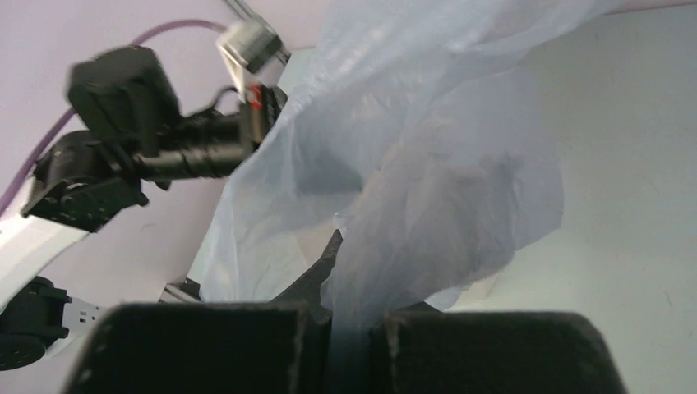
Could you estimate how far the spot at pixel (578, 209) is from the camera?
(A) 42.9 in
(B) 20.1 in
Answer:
(B) 20.1 in
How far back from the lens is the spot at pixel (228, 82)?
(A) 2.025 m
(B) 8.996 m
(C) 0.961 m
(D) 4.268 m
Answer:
(C) 0.961 m
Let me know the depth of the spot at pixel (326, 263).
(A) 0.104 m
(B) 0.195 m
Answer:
(A) 0.104 m
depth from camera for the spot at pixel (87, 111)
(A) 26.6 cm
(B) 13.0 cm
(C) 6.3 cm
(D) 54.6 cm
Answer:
(A) 26.6 cm
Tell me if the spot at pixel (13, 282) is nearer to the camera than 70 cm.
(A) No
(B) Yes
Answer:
(B) Yes
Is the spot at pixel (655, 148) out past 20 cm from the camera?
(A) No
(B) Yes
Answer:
(B) Yes
